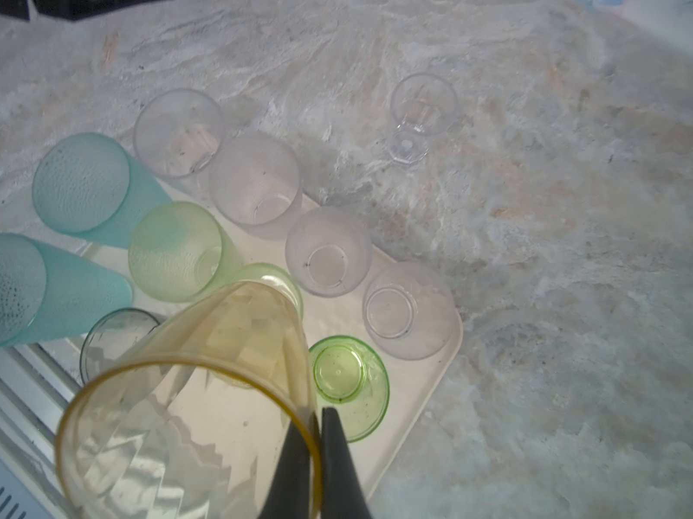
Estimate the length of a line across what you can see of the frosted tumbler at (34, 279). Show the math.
True span ≈ 7.5 cm
Edges: (29, 238), (42, 340)
Apparent span = √((42 − 29)² + (340 − 238)²) = 103 px
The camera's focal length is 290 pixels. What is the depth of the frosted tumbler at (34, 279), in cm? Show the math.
Distance = focal length × true span ÷ apparent span = 290 × 7.5 ÷ 103 = 21.1 cm
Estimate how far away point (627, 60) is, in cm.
35.8
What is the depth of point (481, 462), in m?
0.284
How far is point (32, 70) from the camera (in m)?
0.394
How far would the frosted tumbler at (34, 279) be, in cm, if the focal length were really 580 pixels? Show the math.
Distance = focal length × true span ÷ apparent span = 580 × 7.5 ÷ 103 = 42.2 cm
